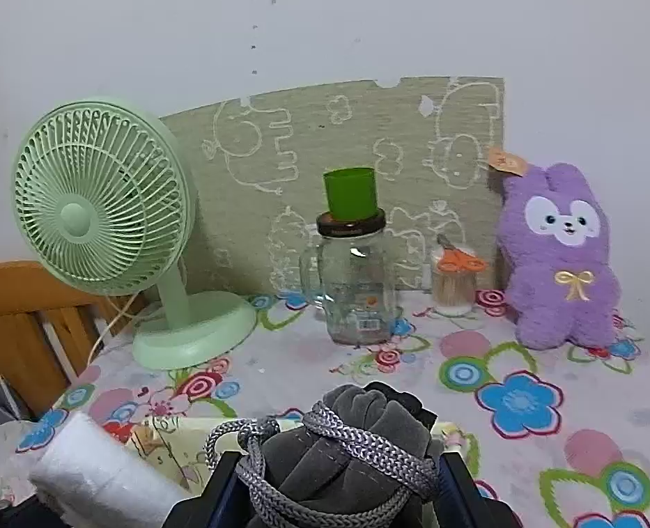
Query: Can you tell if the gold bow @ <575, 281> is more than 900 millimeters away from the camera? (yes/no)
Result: no
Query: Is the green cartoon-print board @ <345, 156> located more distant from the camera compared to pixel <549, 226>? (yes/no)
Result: yes
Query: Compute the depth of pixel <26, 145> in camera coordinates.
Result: Close to 35.2 centimeters.
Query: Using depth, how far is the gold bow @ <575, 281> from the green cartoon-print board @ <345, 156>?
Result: Close to 31.4 centimeters.
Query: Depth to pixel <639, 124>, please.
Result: Pixel <639, 124> sits about 43.2 centimeters away.
